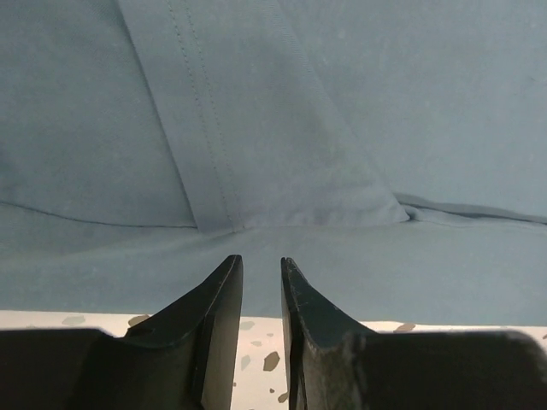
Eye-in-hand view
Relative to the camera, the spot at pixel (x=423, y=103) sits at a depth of 0.187m.
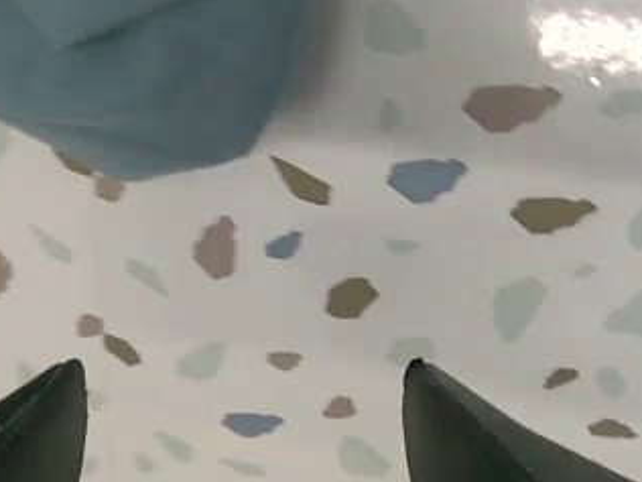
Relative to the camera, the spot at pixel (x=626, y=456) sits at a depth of 0.243m.
